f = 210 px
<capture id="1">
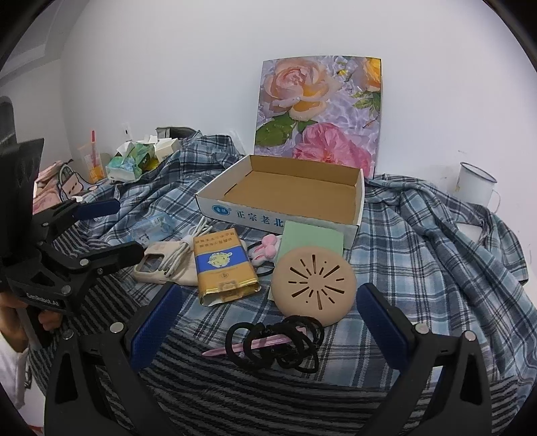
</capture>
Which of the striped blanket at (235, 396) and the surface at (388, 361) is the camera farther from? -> The striped blanket at (235, 396).
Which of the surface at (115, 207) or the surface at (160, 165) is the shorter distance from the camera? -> The surface at (115, 207).
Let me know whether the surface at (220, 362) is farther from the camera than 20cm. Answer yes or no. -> No.
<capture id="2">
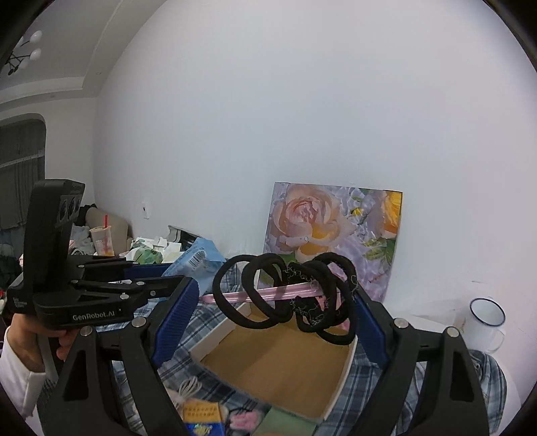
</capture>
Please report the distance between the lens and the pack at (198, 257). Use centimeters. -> 18.5cm.
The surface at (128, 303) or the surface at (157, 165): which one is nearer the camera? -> The surface at (128, 303).
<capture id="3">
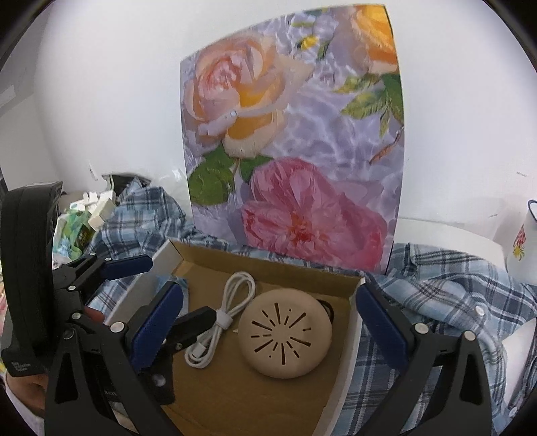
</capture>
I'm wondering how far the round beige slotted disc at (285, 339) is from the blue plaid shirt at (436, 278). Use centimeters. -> 16.3cm.
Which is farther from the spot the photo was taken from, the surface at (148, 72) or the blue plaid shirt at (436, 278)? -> The surface at (148, 72).
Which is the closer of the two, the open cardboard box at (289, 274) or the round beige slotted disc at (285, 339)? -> The round beige slotted disc.
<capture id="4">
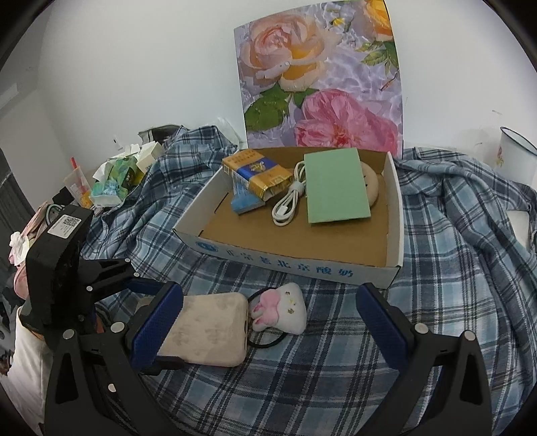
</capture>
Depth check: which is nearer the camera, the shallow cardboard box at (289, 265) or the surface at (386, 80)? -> The shallow cardboard box at (289, 265).
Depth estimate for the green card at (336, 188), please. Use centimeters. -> 22.1cm.
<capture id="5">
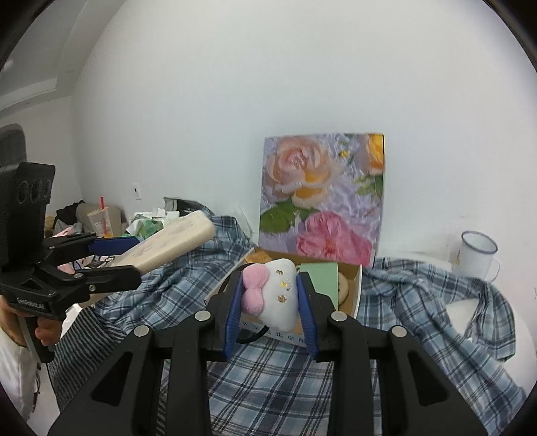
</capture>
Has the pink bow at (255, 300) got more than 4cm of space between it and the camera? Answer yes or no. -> Yes.
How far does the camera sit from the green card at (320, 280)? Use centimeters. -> 34.7cm.
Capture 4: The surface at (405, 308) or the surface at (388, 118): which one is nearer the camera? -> The surface at (405, 308).
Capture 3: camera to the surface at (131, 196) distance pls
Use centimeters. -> 33.8cm.
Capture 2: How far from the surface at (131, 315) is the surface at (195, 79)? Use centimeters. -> 84.0cm.
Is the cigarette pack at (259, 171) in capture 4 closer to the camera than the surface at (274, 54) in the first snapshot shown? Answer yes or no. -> Yes.
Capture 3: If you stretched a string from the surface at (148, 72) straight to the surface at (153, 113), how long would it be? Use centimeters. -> 10.0cm.
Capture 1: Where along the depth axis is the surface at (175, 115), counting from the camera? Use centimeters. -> 66.3cm.
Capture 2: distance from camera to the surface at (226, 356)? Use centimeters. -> 31.5cm.
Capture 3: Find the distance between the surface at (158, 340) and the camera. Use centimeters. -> 7.2cm.
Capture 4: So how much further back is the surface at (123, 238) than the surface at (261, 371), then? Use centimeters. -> 17.2cm.
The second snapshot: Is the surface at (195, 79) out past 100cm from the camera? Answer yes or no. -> No.
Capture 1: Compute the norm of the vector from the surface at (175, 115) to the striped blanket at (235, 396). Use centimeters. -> 84.6cm.
